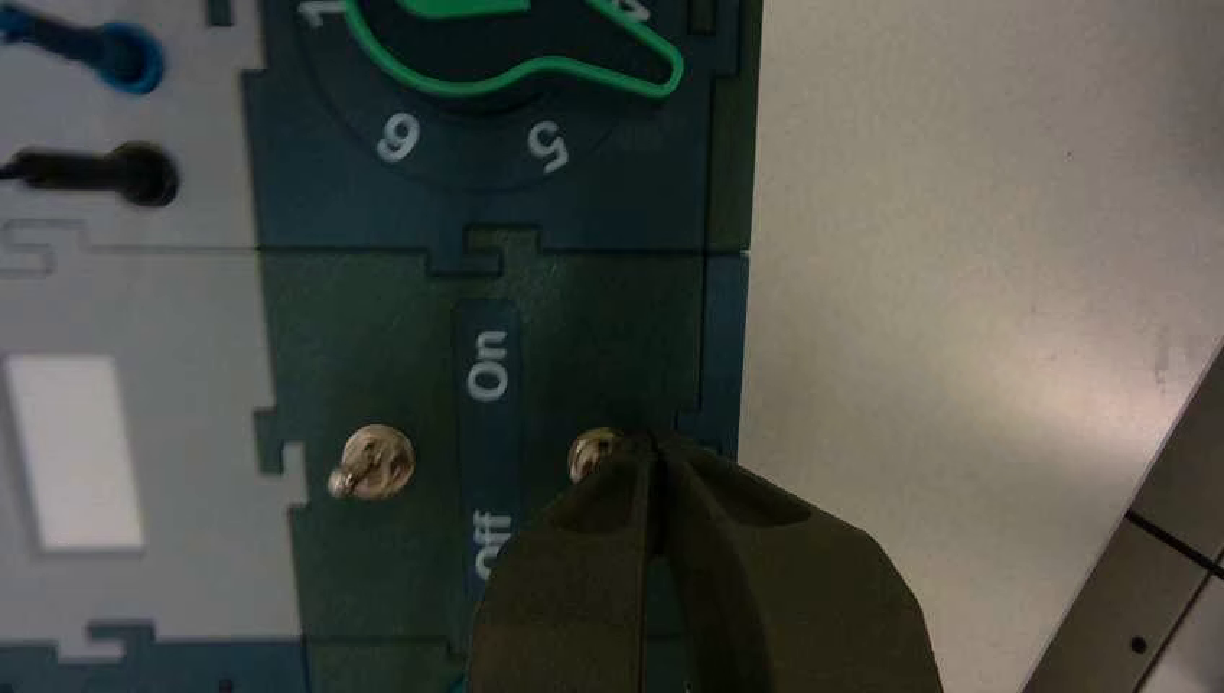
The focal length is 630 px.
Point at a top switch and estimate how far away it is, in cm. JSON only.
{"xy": [371, 464], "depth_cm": 14.5}
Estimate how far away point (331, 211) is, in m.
0.135
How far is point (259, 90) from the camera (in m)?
0.129
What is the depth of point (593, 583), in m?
0.074
